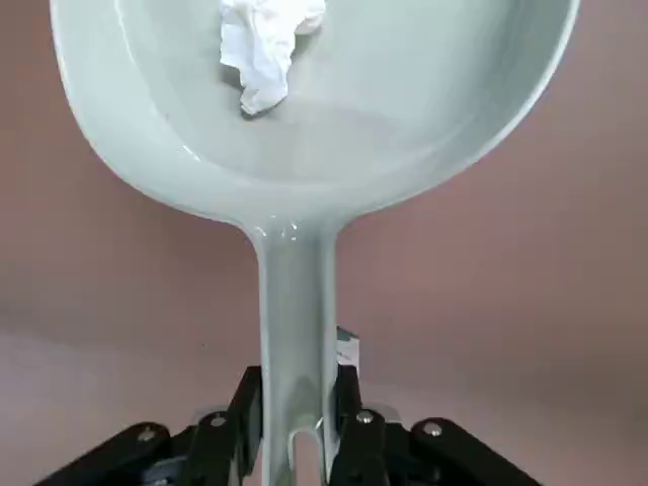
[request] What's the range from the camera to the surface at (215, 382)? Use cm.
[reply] Approx. 48.2 cm.
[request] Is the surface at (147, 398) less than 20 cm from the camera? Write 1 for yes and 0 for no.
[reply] 0
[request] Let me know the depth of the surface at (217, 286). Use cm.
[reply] Approx. 45.5 cm.
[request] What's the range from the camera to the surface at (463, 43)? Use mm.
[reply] Approx. 188 mm.
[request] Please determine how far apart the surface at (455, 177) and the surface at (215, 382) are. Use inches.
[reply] Approx. 14.7 in.
